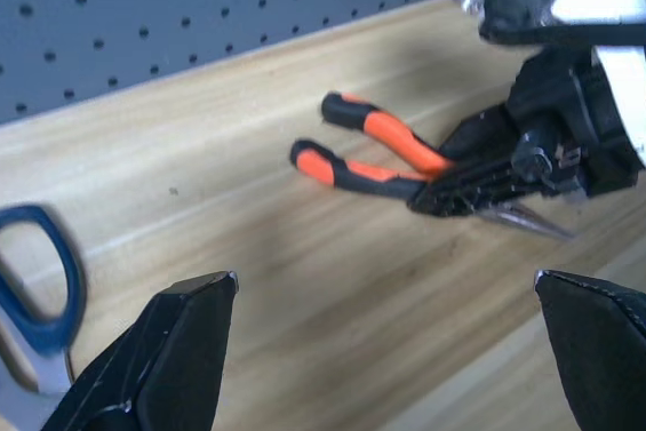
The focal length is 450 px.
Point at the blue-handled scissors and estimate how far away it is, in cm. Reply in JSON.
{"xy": [42, 340], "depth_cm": 19.2}
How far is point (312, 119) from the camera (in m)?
0.276
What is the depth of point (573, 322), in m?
0.091
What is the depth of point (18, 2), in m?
0.201
